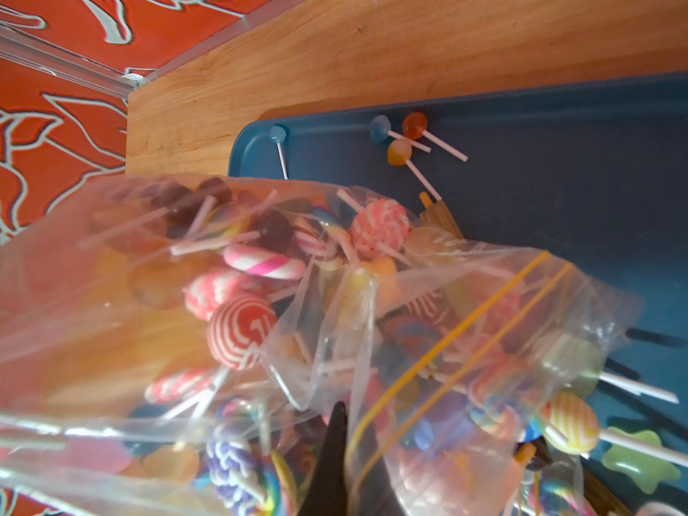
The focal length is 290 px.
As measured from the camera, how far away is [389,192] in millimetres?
181

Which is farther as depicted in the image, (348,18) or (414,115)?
(348,18)

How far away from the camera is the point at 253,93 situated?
0.911 feet

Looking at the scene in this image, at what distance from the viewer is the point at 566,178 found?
125 mm

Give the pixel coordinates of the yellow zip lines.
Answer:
(460, 330)

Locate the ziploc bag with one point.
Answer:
(93,286)

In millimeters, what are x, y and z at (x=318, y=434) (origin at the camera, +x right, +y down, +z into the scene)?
(-7, 46, 82)

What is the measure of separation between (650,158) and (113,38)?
582mm

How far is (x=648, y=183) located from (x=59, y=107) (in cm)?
72.0

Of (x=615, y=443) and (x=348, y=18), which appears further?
(x=348, y=18)

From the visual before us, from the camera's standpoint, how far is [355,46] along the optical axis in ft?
0.660

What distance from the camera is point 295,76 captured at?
0.240 m

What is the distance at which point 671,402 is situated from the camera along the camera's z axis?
0.106 m

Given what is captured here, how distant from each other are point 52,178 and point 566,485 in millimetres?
712

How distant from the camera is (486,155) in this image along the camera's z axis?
0.146 m

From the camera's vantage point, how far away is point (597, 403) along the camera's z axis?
119mm

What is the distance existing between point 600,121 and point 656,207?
39 mm

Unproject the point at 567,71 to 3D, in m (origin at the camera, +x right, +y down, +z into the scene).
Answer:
(0.102, -0.079, 0.127)
